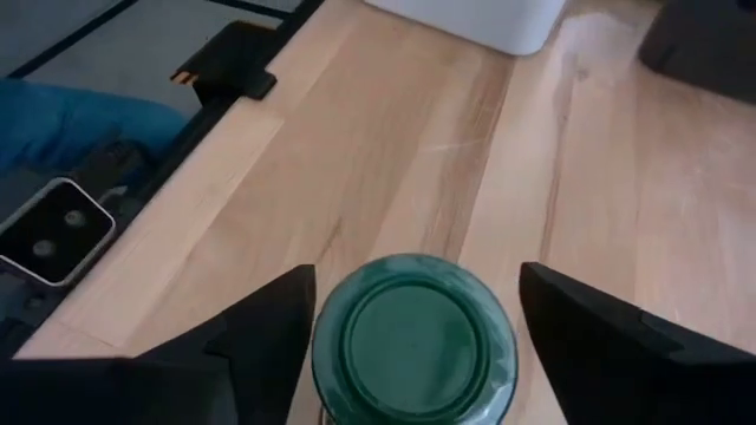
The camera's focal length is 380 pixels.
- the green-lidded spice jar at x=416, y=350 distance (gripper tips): 28 mm.
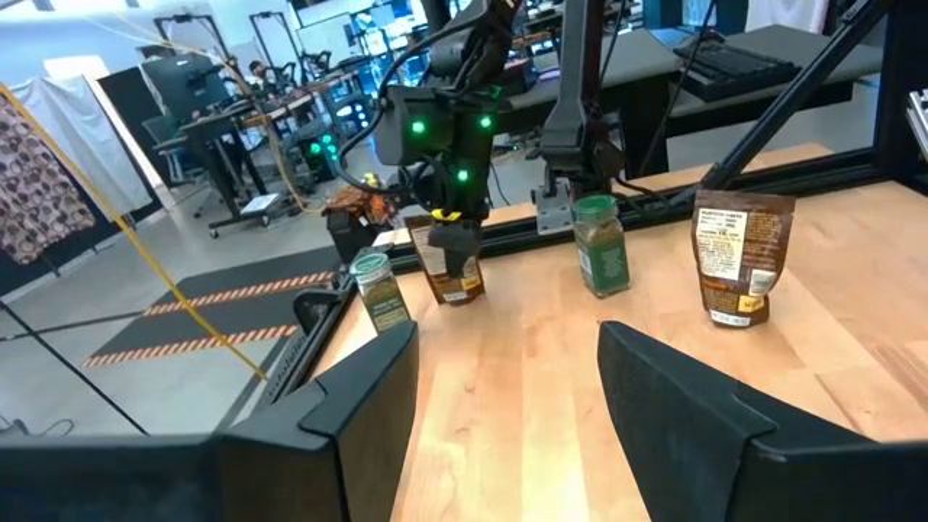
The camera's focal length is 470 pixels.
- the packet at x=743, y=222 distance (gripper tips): 377 mm.
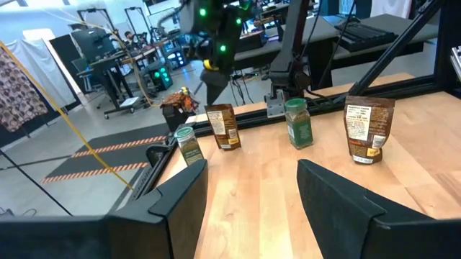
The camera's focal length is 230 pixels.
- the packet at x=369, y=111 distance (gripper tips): 377 mm.
